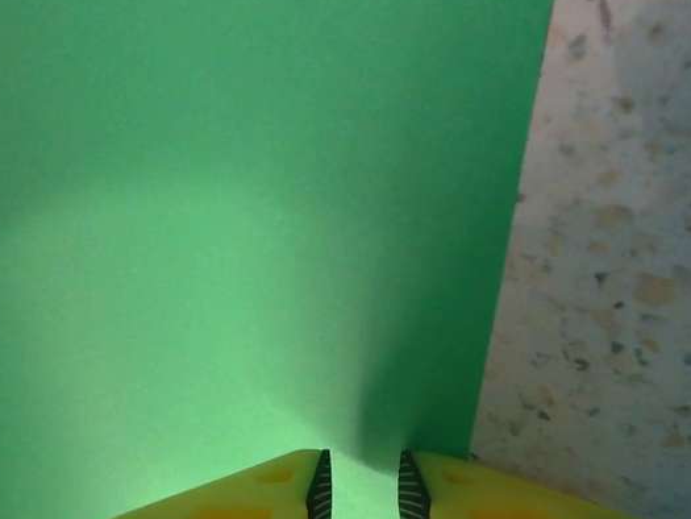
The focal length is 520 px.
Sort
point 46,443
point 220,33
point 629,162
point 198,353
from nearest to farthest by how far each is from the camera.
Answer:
1. point 629,162
2. point 220,33
3. point 198,353
4. point 46,443

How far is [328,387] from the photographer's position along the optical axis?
0.091 metres

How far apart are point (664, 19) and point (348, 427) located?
75 mm

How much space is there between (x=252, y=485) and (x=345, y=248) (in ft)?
0.124

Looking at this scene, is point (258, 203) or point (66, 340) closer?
point (258, 203)

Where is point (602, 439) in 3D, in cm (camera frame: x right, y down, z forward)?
(3.6, 2.5, 6.9)

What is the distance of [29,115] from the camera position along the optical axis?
0.100 meters

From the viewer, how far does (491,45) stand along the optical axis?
0.062 m

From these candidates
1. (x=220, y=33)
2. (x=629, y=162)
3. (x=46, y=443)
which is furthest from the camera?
(x=46, y=443)

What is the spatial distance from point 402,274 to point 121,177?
0.187 feet

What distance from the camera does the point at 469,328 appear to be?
7.5 centimetres

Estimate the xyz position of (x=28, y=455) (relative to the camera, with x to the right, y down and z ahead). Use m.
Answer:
(-0.080, 0.049, 0.128)

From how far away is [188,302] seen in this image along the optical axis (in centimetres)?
10.1

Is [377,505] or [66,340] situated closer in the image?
[377,505]

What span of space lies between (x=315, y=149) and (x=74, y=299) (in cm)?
6.9

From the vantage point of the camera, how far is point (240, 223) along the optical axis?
9.0 centimetres

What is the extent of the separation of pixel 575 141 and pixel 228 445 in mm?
88

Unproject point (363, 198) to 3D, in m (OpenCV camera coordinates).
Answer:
(0.003, -0.009, 0.076)

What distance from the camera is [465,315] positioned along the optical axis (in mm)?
74

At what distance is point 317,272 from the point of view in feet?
0.278

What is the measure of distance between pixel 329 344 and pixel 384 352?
10 mm

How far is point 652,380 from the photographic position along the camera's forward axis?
6.4 centimetres
